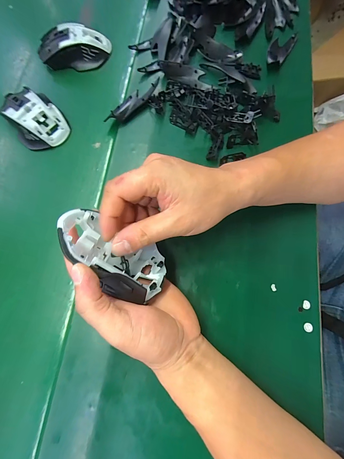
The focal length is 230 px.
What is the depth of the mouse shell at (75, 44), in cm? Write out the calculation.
Edges: (38, 47), (112, 50)
Real size: about 12.1 cm
Apparent size = sqrt((112 - 38)^2 + (50 - 47)^2) = 74 px
Depth = focal length * real size / apparent size = 230 * 12.1 / 74 = 37.6 cm
